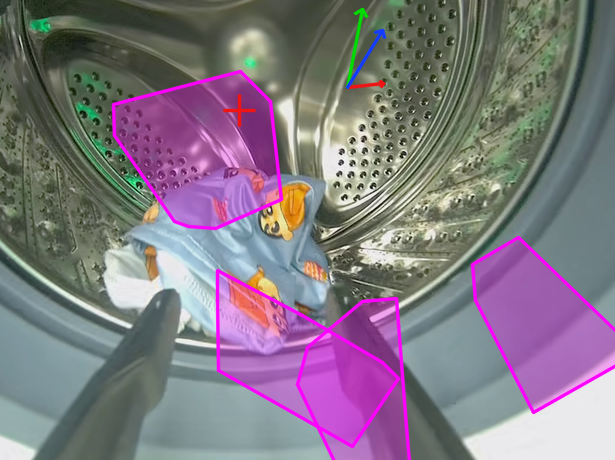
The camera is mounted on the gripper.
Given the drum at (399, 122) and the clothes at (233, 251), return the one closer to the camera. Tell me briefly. The clothes, I think.
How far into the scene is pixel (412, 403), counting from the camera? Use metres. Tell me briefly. Estimated at 0.070 metres.
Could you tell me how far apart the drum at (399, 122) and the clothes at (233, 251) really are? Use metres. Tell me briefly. My estimate is 0.314 metres.
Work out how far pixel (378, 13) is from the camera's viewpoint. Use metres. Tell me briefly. 0.392 metres or so.
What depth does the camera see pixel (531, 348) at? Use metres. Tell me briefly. It's about 0.148 metres away.
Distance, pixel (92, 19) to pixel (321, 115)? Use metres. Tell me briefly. Best guess: 0.265 metres.
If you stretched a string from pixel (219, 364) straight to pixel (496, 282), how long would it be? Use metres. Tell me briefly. That's roughly 0.150 metres.
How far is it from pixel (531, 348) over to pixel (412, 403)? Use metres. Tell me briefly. About 0.103 metres.
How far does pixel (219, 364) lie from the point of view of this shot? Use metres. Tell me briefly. Somewhere near 0.208 metres.
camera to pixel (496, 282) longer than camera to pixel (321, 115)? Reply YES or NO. NO
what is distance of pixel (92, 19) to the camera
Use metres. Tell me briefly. About 0.355 metres from the camera.
